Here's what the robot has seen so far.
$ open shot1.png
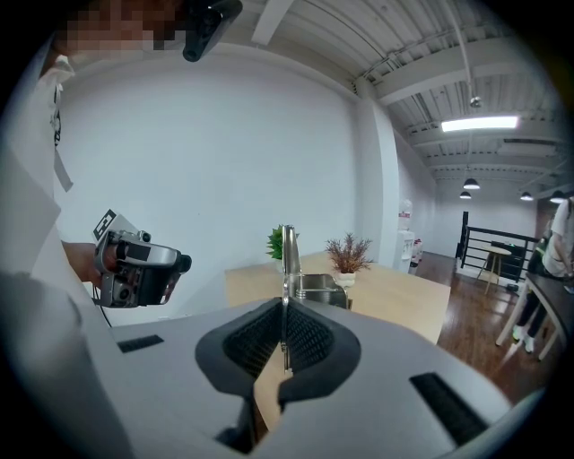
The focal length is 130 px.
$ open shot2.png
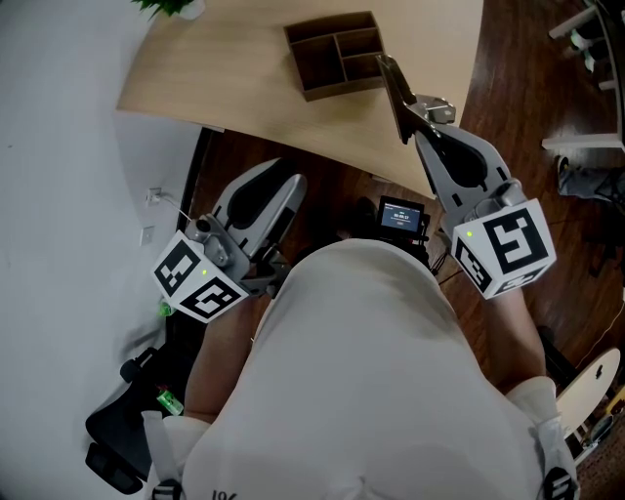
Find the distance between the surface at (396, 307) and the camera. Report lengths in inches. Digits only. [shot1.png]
16.7
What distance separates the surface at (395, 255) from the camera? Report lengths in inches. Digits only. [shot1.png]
66.5
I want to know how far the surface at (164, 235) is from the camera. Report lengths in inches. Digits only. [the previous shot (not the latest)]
26.9
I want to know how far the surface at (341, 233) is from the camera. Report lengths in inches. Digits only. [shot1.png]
53.4
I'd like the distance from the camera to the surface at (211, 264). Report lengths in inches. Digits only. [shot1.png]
32.9
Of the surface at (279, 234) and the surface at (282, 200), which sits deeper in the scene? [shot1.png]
surface at (282, 200)
